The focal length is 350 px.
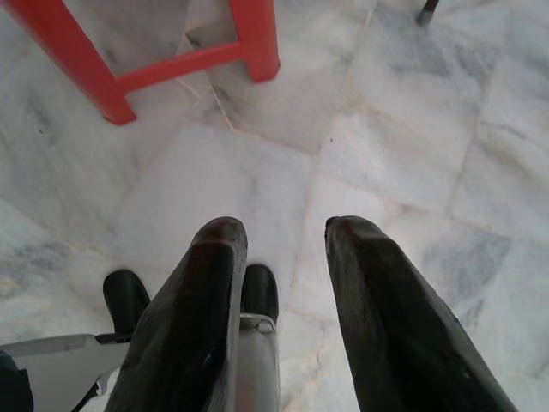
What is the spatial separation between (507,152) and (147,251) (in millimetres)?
725

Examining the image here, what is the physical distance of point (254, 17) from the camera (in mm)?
474

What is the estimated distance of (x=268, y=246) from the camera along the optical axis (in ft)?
2.118

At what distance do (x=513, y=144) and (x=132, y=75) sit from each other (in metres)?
0.716

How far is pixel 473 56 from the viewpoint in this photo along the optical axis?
68.0cm

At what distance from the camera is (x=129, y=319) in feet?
1.958

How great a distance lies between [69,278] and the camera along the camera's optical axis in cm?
63.8

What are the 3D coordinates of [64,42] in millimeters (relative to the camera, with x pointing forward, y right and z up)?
(415, -245, 193)

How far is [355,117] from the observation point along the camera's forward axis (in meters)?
0.663

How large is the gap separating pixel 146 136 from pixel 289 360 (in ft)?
1.630

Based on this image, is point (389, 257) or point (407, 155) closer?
point (389, 257)

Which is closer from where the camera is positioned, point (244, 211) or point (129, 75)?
point (129, 75)

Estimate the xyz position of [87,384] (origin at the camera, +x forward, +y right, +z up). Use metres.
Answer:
(0.363, -0.190, -0.191)

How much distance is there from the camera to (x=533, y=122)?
2.222 ft

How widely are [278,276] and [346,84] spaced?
0.392 m

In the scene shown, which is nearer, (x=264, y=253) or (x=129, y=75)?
(x=129, y=75)

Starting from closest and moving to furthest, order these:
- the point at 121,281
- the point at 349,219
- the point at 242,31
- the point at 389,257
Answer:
the point at 389,257 < the point at 349,219 < the point at 242,31 < the point at 121,281

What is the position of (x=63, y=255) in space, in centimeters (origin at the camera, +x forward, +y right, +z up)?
(64.0, -37.8, -9.7)

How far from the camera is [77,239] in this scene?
641 millimetres

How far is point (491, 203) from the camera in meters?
0.666

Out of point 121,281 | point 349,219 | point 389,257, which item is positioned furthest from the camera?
point 121,281

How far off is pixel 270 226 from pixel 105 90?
35.4 cm

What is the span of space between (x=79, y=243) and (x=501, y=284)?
2.655 feet
